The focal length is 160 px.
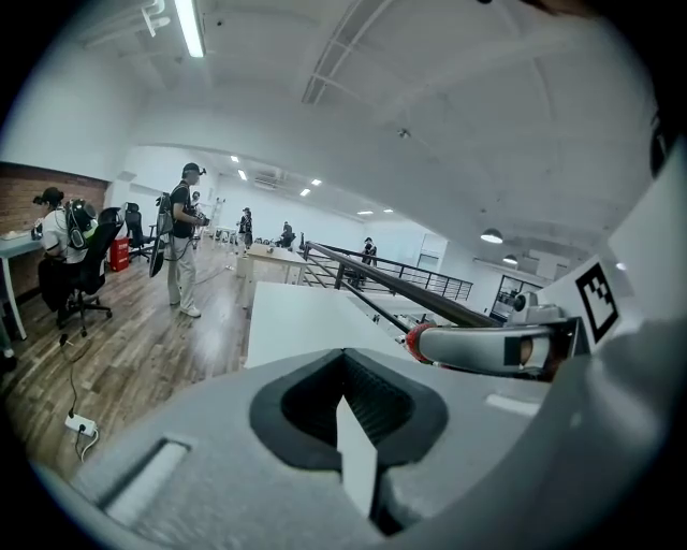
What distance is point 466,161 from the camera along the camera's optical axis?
7.755 ft

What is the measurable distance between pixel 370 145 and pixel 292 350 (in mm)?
3413

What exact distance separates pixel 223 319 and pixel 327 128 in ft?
10.775

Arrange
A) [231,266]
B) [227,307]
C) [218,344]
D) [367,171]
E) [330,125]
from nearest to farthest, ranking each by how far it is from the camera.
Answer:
[218,344] < [227,307] < [330,125] < [367,171] < [231,266]

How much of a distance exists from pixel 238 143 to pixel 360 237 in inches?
203.58

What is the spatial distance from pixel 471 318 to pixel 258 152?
3111 mm

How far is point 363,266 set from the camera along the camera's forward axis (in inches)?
46.91

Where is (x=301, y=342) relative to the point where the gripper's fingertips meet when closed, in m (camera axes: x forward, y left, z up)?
(0.433, 0.158, -0.197)

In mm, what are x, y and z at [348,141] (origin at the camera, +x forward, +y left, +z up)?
(2426, -91, 2335)

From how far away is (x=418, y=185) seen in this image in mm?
3243

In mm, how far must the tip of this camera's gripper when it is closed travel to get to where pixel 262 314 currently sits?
647

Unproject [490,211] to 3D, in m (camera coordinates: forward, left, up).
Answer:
(3.448, -4.103, 1.709)

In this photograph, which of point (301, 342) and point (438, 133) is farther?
point (438, 133)

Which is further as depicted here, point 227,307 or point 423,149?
point 423,149

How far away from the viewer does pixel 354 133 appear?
2.376 m

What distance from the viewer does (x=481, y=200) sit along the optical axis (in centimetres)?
321.7

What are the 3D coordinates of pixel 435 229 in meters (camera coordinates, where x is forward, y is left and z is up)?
(4.276, -2.684, 1.249)

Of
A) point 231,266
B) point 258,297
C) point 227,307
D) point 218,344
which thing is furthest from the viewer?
point 231,266

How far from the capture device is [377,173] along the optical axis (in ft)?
9.510

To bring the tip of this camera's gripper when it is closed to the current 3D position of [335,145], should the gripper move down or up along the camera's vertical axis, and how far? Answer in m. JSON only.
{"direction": "up", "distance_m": 2.268}

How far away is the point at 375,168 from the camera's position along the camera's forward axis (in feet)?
9.281

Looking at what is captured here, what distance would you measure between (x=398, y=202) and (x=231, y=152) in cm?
337.3

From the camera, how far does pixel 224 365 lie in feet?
3.390

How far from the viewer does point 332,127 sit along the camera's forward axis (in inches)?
88.15

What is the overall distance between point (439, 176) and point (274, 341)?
13.814 ft

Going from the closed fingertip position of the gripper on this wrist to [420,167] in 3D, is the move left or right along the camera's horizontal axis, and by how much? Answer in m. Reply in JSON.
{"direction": "right", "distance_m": 1.655}
